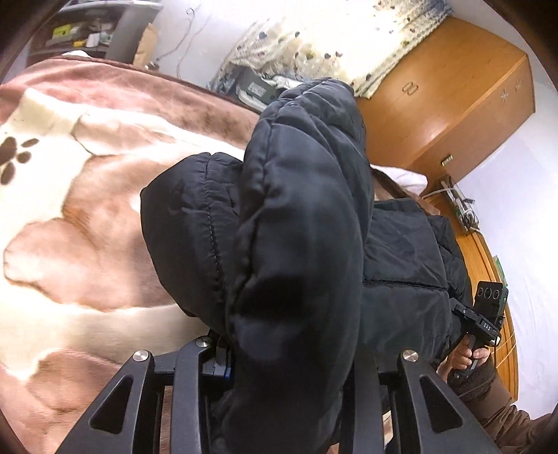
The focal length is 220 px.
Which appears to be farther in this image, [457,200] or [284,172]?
[457,200]

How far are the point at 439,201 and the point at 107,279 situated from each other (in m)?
1.482

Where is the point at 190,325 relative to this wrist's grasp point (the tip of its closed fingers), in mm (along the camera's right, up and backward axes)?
(-88, -49, -65)

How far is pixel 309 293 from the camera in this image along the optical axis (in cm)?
6.5

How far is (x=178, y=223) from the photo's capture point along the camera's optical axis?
9.8 centimetres

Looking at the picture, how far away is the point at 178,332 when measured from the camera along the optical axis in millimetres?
188

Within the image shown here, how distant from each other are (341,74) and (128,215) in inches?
58.96

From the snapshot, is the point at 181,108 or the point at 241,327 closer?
the point at 241,327

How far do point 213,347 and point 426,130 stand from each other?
1.176 m

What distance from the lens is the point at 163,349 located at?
0.174m

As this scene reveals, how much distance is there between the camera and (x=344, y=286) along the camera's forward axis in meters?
0.072

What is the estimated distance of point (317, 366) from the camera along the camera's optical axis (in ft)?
0.206

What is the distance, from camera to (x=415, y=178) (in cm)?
84.8

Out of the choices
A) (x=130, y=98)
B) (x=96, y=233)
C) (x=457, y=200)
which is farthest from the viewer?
(x=457, y=200)

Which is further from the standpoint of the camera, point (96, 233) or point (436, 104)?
point (436, 104)

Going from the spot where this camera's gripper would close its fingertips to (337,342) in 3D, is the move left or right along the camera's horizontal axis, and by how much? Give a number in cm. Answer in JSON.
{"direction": "right", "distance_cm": 2.1}

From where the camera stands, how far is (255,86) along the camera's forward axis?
2.978ft

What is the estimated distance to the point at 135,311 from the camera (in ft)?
0.616

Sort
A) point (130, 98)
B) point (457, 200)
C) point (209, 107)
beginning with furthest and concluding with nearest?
point (457, 200)
point (209, 107)
point (130, 98)

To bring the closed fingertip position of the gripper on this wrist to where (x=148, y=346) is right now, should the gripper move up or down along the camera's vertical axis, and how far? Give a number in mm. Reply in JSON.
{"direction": "down", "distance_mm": 69}

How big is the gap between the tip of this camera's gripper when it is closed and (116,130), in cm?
38.7

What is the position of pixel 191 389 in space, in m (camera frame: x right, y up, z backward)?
(-0.028, -0.047, -0.054)

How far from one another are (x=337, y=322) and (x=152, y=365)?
7.2 cm

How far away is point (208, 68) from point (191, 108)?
3.091ft

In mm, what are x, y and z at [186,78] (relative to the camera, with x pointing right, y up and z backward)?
(-573, 1047, -967)

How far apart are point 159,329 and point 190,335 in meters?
0.036

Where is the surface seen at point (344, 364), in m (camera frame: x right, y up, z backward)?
(0.025, -0.043, -0.066)
